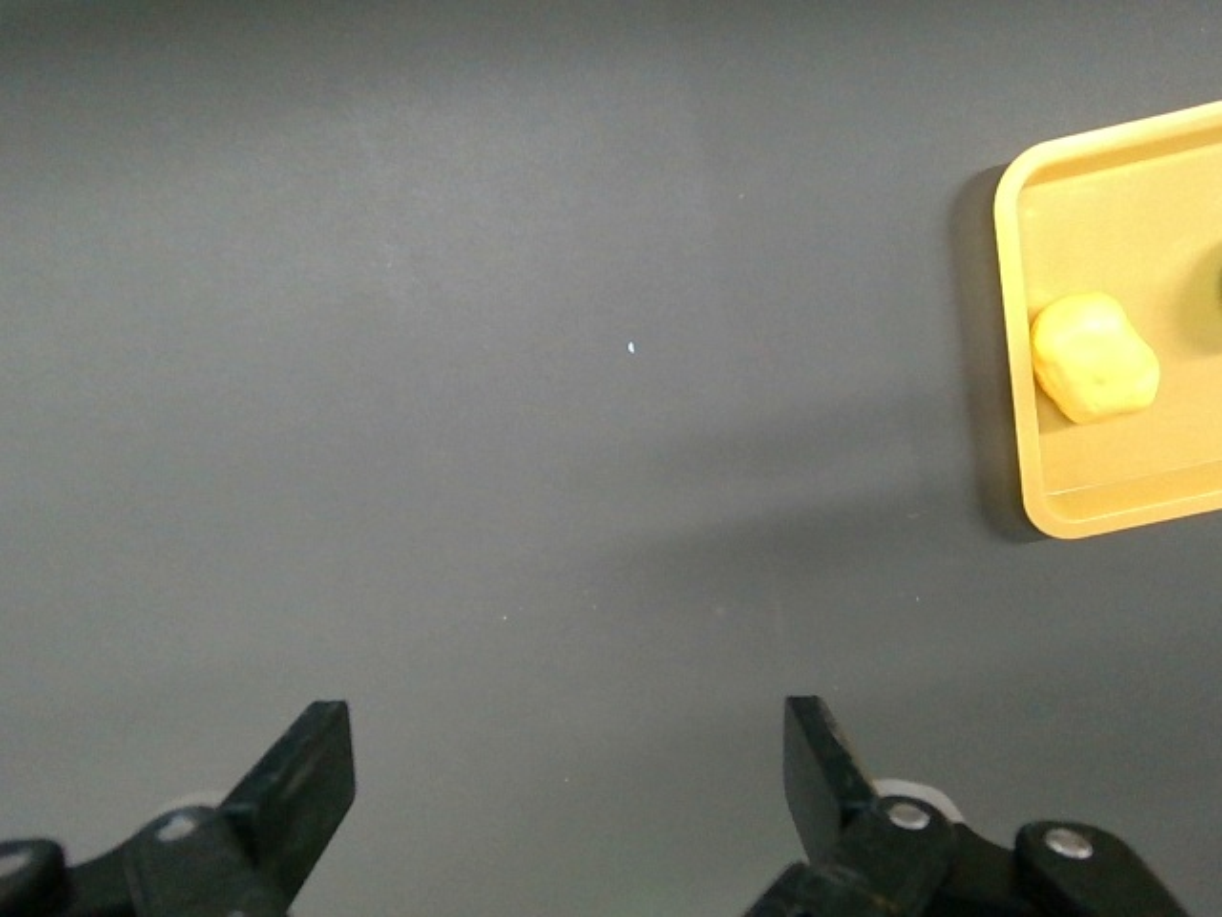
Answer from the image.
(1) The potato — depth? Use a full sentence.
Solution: In camera coordinates, the potato has a depth of 46.1 centimetres.
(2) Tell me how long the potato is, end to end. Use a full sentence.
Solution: The longest side of the potato is approximately 8.6 centimetres.
